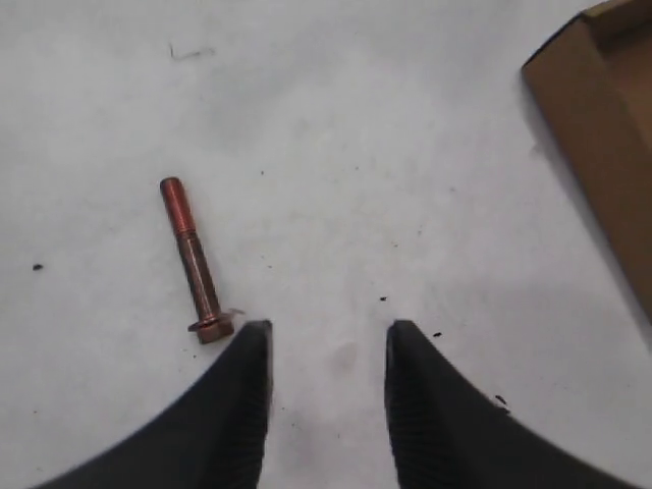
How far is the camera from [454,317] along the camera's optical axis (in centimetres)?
23.1

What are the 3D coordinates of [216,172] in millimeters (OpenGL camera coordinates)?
(-51, 23, -223)

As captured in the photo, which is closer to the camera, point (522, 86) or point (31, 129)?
point (31, 129)

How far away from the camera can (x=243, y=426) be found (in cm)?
8.2

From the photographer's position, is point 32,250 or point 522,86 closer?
point 32,250

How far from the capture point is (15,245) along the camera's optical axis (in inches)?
8.19

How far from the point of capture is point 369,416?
0.220 m

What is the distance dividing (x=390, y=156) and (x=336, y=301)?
0.072 metres

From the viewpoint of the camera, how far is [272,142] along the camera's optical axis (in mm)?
228

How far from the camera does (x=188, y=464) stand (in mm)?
61

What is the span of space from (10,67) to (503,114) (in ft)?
0.739

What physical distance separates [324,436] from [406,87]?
0.540ft

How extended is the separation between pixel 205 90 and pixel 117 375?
0.422ft

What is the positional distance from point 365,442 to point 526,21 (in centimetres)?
21.7

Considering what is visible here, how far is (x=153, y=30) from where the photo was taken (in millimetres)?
227

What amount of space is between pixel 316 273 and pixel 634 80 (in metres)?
0.190

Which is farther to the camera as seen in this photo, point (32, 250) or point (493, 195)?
point (493, 195)

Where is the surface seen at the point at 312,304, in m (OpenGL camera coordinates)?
(-0.008, -0.036, -0.222)

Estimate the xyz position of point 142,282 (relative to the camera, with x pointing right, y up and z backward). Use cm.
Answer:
(-8.0, -2.5, -21.3)

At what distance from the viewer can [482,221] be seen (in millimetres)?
238

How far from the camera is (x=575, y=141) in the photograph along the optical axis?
0.787 ft
